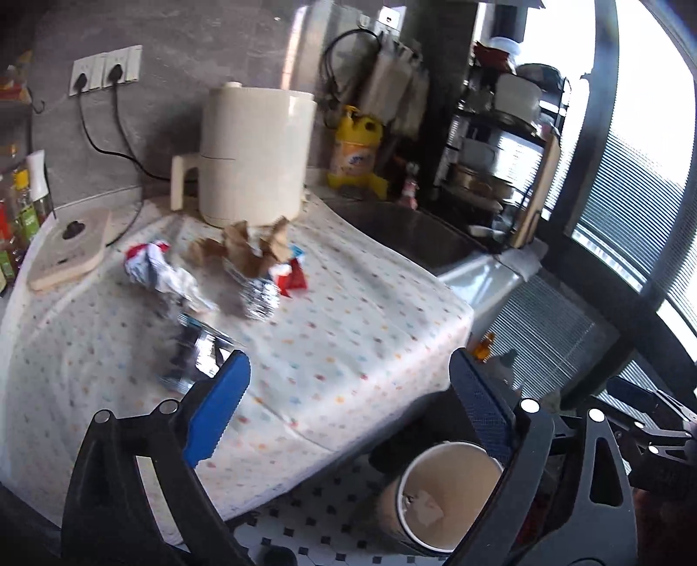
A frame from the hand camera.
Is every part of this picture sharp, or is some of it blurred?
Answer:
Some of it is blurred
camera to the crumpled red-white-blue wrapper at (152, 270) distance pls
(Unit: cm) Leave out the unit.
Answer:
26.6
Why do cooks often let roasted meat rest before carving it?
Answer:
So it keeps more of its juices
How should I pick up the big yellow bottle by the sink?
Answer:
Keep it upright and grip it firmly
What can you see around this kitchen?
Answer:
There is a cloth-covered counter with crumpled wrappers and foil, a white appliance, a sink, a yellow bottle, a dish rack and a bin.
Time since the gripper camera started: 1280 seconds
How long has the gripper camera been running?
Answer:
The gripper camera has been running for 1280 seconds.
